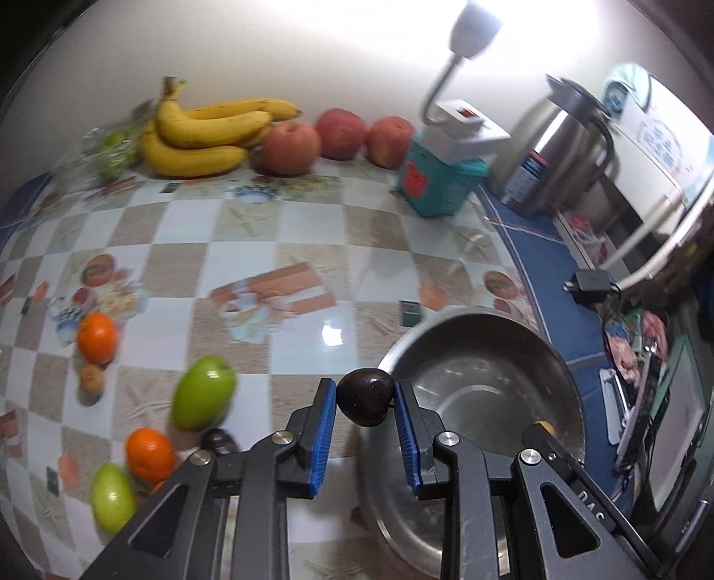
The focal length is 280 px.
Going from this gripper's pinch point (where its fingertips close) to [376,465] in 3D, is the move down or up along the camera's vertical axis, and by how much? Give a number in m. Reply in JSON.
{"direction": "down", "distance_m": 0.062}

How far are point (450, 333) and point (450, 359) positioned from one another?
25 mm

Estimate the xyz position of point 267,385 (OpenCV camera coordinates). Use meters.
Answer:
(-0.066, 0.050, 0.182)

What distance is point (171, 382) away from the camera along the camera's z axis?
0.533 ft

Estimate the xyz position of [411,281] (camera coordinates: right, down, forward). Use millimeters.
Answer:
(47, -31, 256)

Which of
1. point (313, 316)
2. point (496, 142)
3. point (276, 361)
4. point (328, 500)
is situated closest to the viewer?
point (328, 500)

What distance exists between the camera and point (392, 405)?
12.3 centimetres

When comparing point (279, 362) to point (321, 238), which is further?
point (321, 238)

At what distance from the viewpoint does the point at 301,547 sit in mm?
131

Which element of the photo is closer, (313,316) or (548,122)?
(313,316)

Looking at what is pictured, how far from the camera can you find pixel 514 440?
204 mm

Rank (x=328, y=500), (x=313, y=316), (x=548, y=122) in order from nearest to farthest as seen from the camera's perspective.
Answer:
(x=328, y=500) < (x=313, y=316) < (x=548, y=122)

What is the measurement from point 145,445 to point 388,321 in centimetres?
20.6

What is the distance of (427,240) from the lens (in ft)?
0.959

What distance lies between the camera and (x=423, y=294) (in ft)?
0.825

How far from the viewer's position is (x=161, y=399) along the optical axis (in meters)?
0.154

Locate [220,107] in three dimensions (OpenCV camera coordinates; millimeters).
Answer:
(-182, -267, 243)

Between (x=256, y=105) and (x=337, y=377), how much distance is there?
0.338m

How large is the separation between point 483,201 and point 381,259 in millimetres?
248

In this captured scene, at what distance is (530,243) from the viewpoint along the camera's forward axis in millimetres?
365

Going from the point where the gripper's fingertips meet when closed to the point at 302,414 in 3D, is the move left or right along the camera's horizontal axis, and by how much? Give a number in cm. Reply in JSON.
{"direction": "left", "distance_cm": 2.2}

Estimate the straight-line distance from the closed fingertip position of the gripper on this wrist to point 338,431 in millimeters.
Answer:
70

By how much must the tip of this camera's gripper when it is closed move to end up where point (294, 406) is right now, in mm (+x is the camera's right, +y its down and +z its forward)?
(-47, 30, 49)

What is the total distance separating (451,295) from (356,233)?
0.374 ft

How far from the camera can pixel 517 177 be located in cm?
36.0

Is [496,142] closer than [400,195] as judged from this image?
Yes

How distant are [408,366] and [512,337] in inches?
4.55
